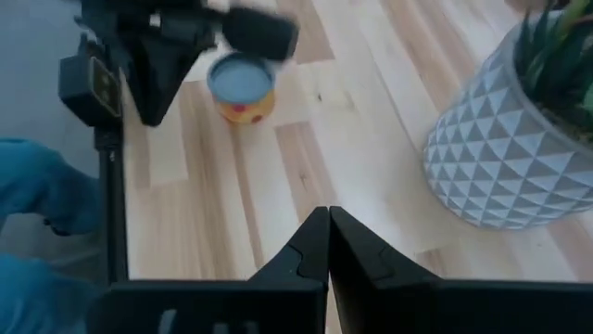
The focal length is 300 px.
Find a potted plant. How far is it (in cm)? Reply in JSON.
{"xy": [510, 148], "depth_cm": 19.2}
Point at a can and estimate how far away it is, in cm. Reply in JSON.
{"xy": [242, 78], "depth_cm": 25.9}
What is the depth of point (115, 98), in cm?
28.4
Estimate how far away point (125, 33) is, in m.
0.19
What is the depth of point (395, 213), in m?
0.28
